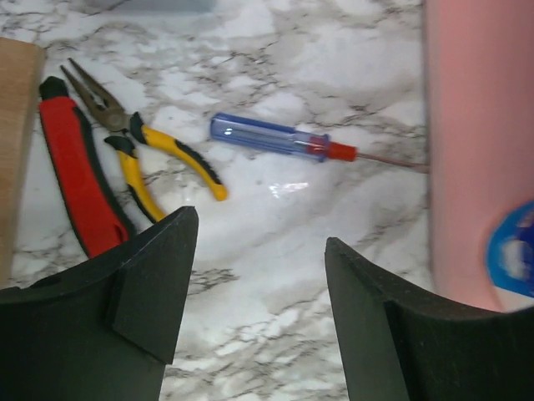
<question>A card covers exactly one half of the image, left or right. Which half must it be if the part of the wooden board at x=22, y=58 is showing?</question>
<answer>right</answer>
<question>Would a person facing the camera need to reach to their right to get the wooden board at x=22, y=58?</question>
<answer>yes</answer>
